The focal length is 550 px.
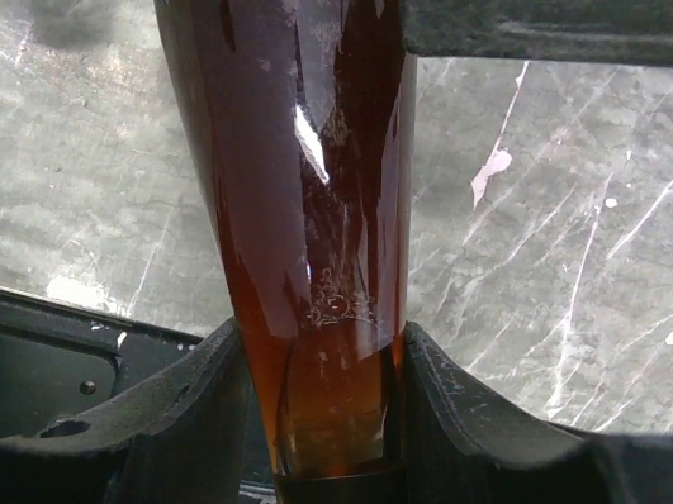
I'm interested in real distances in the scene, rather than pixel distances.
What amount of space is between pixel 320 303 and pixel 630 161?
0.881 feet

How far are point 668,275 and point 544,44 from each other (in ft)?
1.038

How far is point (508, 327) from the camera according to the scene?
302 millimetres

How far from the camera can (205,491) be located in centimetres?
8.8

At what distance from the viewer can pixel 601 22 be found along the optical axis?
0.230 feet

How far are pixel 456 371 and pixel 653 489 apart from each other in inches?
2.85

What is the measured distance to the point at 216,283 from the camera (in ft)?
0.823

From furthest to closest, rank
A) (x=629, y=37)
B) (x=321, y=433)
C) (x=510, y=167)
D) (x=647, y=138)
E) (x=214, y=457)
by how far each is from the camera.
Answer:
(x=647, y=138)
(x=510, y=167)
(x=321, y=433)
(x=214, y=457)
(x=629, y=37)

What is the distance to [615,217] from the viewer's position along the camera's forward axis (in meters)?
0.311

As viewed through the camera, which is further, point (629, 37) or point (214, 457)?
point (214, 457)

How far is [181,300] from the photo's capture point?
248mm

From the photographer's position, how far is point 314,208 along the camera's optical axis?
0.356ft

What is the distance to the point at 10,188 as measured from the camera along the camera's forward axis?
0.221 m

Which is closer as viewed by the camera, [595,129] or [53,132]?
[53,132]

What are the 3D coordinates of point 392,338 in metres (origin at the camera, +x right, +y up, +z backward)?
(0.012, -0.019, -0.119)

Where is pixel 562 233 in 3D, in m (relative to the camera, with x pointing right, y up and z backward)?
(0.126, 0.010, -0.302)

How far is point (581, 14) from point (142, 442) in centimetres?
7.7

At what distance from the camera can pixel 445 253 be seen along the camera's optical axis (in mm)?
283

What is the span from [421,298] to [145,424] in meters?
0.219

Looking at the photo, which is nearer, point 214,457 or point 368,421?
point 214,457

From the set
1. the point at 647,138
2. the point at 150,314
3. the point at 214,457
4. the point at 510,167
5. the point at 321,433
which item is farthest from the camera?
the point at 647,138

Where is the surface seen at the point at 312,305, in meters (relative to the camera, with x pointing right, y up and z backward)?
(-0.005, -0.011, -0.112)

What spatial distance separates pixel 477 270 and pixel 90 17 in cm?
21.2
